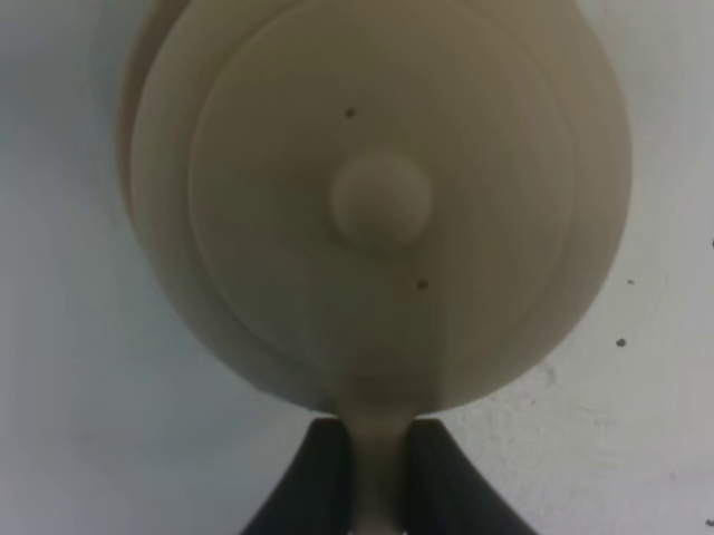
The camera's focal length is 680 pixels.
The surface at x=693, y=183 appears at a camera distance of 0.159 m.
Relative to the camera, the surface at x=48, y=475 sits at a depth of 0.185 m.
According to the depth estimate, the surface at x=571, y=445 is 0.178 m from the camera.
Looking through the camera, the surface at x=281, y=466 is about 0.181 m away.
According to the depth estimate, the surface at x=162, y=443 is 0.181 m from the camera.
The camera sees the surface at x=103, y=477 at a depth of 0.184 m.
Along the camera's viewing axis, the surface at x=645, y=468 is 0.179 m out.
